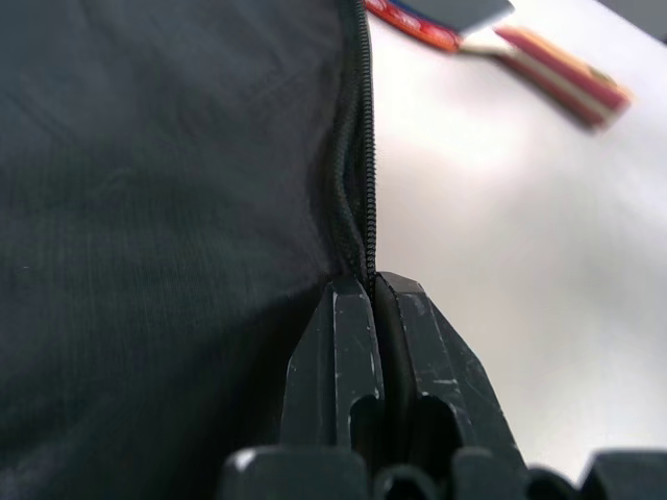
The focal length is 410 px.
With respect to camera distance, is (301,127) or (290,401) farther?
(301,127)

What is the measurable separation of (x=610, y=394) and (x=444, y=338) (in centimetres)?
14.0

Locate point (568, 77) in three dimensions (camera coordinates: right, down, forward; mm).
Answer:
(164, -121, 284)

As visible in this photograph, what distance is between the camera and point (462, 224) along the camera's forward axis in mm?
190

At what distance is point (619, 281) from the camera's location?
20.9 centimetres

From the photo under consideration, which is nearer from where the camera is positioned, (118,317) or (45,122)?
(118,317)

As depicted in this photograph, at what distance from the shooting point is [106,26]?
0.479ft

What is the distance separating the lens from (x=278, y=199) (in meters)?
0.12

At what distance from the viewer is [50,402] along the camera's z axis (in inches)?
3.15

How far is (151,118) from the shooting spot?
126 mm

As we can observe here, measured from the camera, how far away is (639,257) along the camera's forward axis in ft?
0.75

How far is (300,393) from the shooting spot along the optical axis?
0.06 meters

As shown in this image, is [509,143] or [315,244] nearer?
[315,244]

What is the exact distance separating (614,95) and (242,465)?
328mm

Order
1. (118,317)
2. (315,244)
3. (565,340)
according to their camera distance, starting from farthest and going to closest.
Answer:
(565,340), (315,244), (118,317)

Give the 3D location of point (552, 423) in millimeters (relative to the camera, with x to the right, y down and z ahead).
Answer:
(79, 62, 147)

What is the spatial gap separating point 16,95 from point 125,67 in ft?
0.11

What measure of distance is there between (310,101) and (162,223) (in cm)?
6.9

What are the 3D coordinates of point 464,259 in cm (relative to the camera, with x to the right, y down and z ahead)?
(5.6, 0.4, 17.7)

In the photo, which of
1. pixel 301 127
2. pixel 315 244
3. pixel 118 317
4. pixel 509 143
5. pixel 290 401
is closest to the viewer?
pixel 290 401

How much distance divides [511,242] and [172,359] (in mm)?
164

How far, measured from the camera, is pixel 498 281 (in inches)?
7.01
